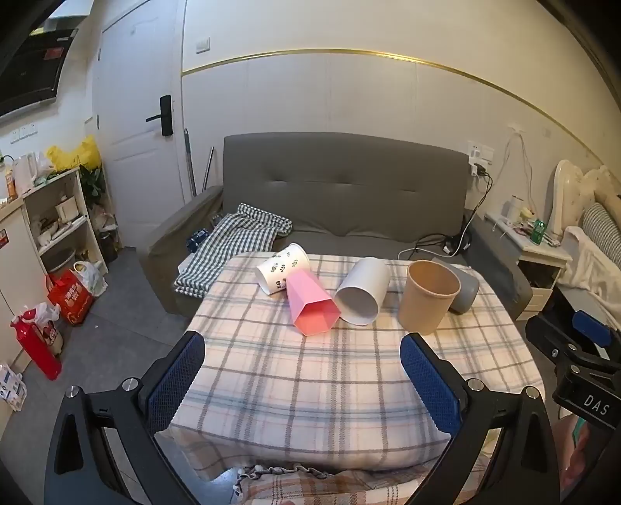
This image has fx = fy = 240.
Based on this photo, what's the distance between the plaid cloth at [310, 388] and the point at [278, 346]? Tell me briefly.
About 78 mm apart.
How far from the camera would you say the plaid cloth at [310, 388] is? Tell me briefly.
Roughly 260 mm.
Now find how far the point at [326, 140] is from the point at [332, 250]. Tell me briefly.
approx 470 mm
